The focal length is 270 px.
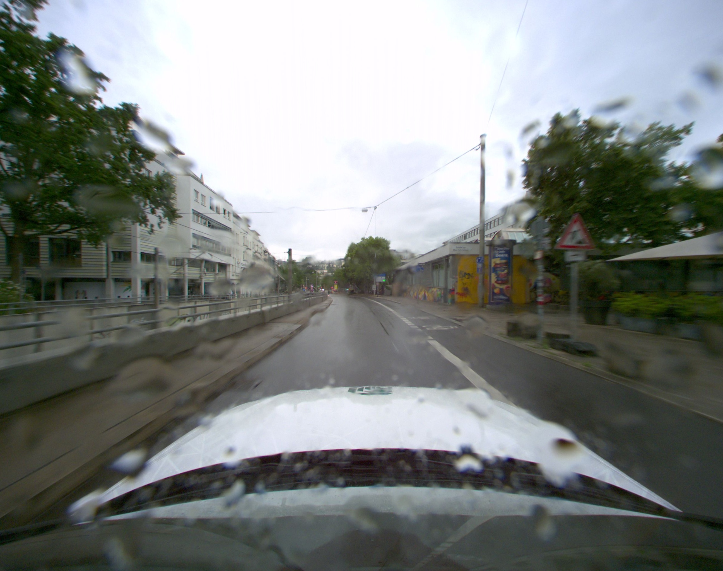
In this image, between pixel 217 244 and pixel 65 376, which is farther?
pixel 217 244

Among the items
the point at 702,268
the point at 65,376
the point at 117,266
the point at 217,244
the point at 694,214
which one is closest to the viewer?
the point at 65,376

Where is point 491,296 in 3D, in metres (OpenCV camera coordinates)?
(7.45, 0.76, 16.17)

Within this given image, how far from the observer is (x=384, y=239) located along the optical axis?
62.3 metres

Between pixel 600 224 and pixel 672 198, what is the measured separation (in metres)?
3.40

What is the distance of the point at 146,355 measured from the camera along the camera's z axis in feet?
15.9

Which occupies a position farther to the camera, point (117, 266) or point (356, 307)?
point (117, 266)

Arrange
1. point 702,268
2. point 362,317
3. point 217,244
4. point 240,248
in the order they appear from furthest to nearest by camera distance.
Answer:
1. point 240,248
2. point 217,244
3. point 702,268
4. point 362,317

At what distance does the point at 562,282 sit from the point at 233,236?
55.3 m

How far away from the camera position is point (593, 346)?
249 inches

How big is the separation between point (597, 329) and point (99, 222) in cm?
3232

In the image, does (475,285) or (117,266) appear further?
(117,266)

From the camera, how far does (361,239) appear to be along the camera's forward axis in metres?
61.7

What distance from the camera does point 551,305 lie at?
1693 centimetres

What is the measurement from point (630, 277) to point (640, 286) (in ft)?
3.71

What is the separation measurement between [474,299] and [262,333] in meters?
16.3

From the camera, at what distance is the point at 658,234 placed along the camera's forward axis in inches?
569

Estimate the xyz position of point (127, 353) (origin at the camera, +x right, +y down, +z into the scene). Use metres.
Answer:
(-3.91, 1.12, 4.42)

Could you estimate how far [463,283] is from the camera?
66.3 ft

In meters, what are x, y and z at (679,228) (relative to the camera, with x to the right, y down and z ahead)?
(16.70, -2.92, 14.41)

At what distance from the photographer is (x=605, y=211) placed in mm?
15118

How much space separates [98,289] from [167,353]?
117 ft

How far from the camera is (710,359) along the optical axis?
5233 millimetres
